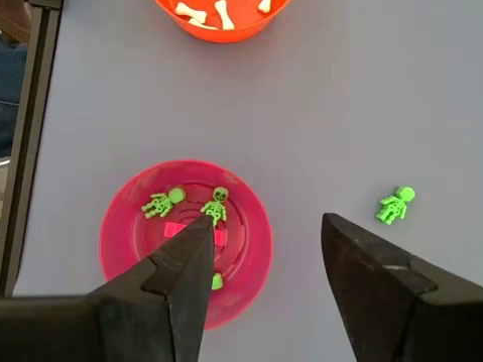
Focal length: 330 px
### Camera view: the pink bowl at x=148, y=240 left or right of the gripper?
Left

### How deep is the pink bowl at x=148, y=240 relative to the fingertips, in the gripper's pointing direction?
About 13.1 cm

